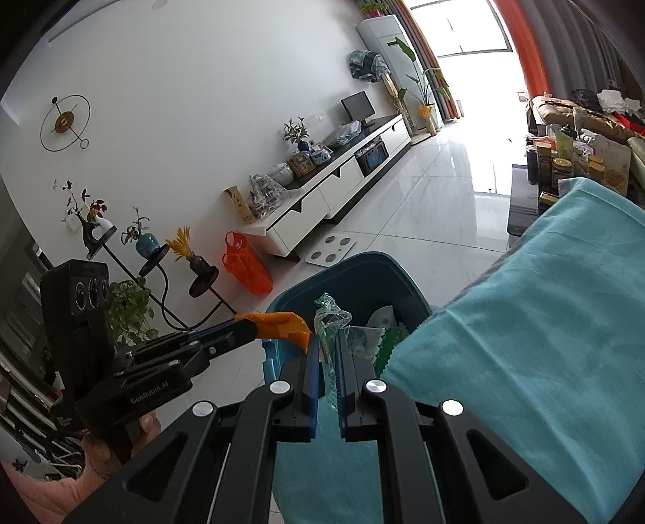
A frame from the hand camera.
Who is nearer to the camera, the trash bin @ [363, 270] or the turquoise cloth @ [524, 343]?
The turquoise cloth
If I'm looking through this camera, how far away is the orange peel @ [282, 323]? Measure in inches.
7.1in
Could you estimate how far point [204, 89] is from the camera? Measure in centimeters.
121.5cm
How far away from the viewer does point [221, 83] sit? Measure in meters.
1.268m
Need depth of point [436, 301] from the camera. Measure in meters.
0.988m
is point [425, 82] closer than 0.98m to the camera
No
